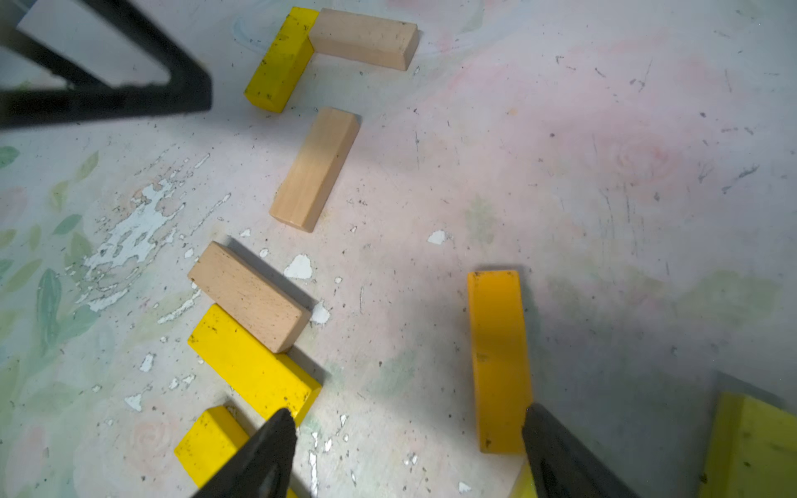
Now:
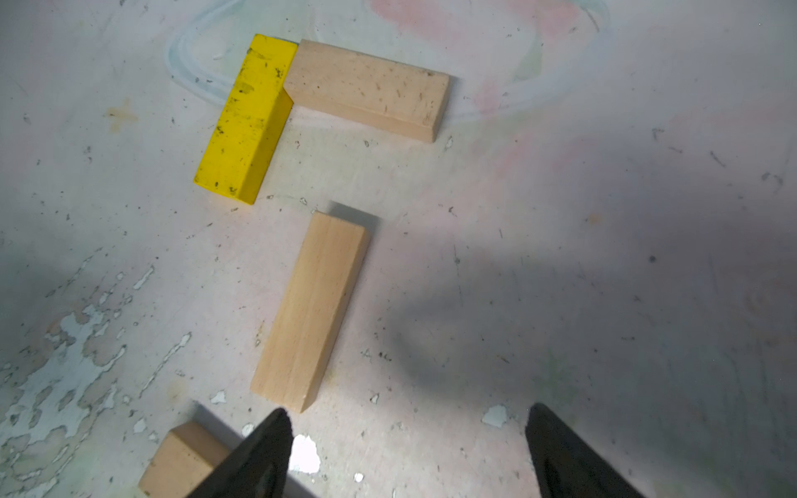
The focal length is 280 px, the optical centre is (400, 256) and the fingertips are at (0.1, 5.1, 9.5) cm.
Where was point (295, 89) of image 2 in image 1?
[315, 36]
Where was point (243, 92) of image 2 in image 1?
[281, 39]
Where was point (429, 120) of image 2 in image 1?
[401, 49]
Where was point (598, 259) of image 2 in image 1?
[514, 136]
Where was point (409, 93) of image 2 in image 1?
[389, 35]
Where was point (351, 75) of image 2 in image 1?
[353, 26]
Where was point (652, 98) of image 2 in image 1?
[557, 38]
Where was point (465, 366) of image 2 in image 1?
[418, 206]
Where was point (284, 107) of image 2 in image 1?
[307, 51]
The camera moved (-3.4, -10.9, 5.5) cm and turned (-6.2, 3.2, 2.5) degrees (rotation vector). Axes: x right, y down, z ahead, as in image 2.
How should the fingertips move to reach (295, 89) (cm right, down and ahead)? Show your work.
In image 1: (315, 36)
Lens distortion: small, but non-square pixels can throw off triangulation
Depth ≈ 16.2 cm
Right of the camera ≈ -6.1 cm
Down from the camera ≈ -9.0 cm
Offset = (right, down, depth) - fingertips = (-6.1, -9.0, 16.2) - (0.1, 5.1, 9.5) = (-6.2, -14.1, 6.7) cm
Would the fingertips close on that exact spot? no
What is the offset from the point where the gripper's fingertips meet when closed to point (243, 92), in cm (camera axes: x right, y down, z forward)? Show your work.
In image 1: (281, 39)
Lens distortion: small, but non-square pixels can throw off triangulation
Depth ≈ 16.6 cm
Right of the camera ≈ -9.4 cm
Down from the camera ≈ -9.1 cm
Offset = (right, down, depth) - fingertips = (-9.4, -9.1, 16.6) - (0.1, 5.1, 9.5) = (-9.5, -14.2, 7.1) cm
Would the fingertips close on that exact spot? no
